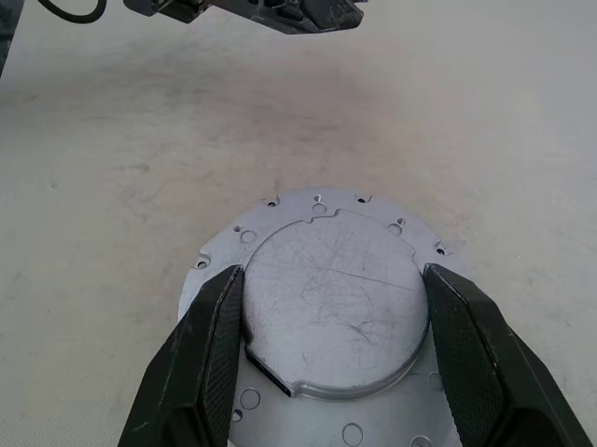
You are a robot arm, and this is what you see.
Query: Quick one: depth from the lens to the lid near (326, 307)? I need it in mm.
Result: 98 millimeters.
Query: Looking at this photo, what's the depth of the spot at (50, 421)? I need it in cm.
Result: Looks like 11.7 centimeters.
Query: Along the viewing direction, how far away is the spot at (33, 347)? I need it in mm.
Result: Around 133 millimeters.
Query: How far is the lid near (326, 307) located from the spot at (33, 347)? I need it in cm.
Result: ~11.4 centimeters
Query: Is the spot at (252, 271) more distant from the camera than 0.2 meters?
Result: no
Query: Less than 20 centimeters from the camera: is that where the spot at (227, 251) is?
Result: yes
